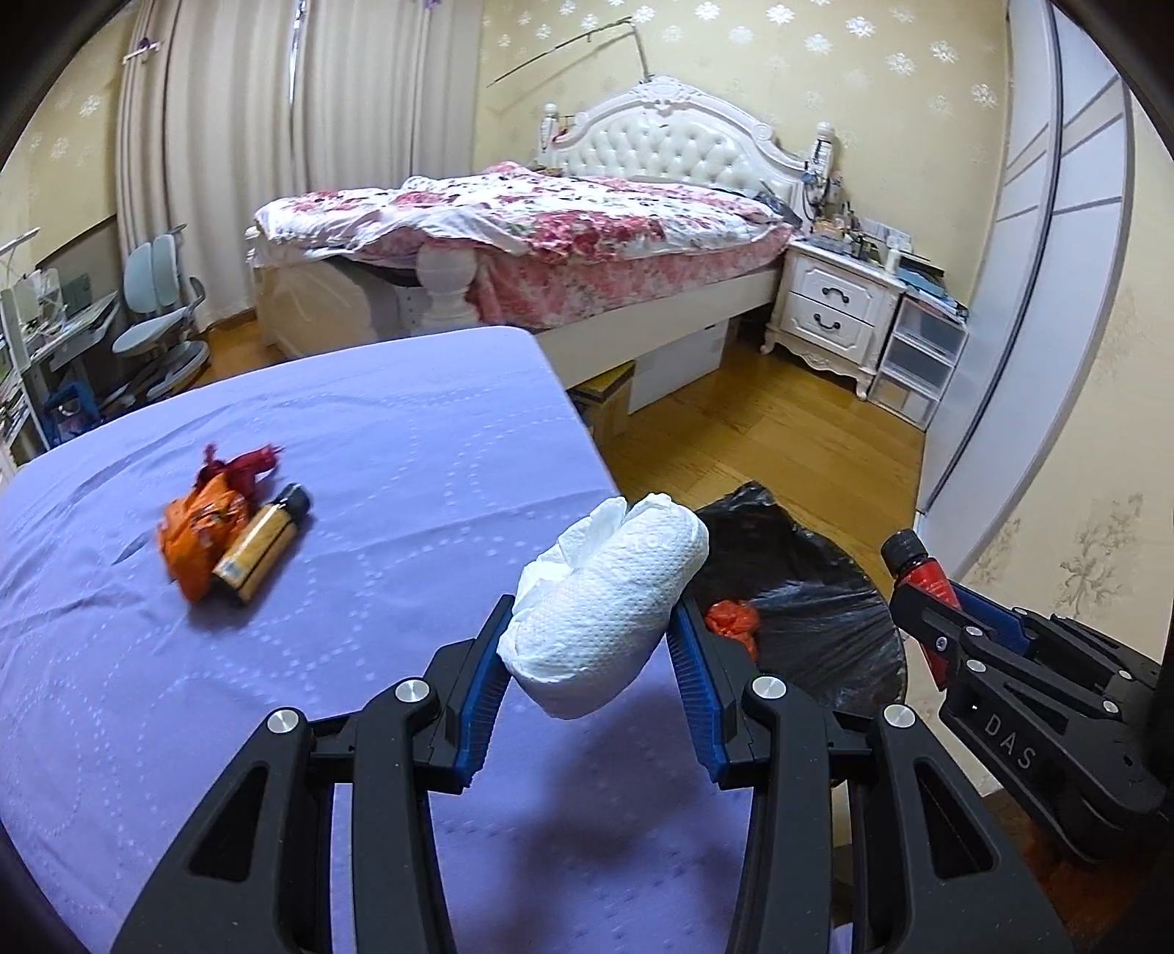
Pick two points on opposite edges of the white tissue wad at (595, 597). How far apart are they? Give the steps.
Physical span: about 3.7 cm
Endpoints: (534, 561), (661, 636)
Span in the image = sqrt((661 - 534)^2 + (636 - 561)^2) = 147 px
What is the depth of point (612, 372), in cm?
112.3
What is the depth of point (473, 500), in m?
0.23
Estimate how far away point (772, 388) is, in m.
1.64
